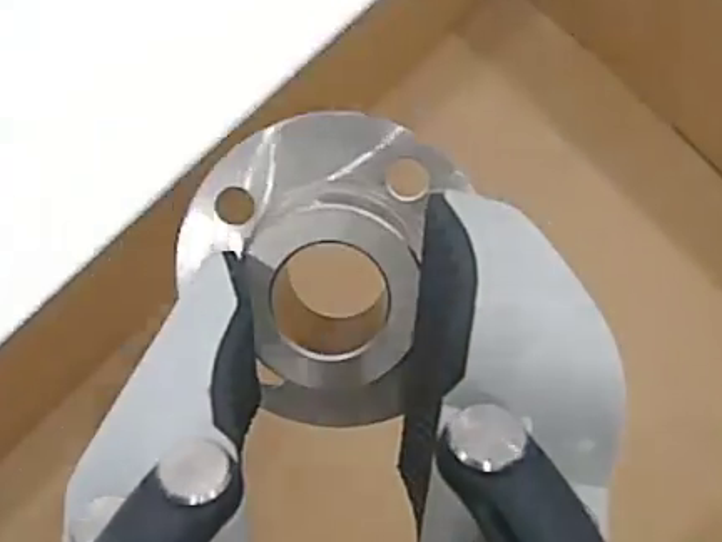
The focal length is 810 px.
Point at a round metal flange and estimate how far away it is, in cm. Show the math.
Position in the image: (316, 178)
Endpoints: (264, 405), (353, 112)
Apparent size = sqrt((353 - 264)^2 + (405 - 112)^2) = 306 px
Real size ≈ 4.9 cm
Distance from the camera = focal length * real size / apparent size = 810 * 4.9 / 306 = 13.0 cm
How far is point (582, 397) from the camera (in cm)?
9.4
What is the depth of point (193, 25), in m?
0.268
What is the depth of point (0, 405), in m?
0.210
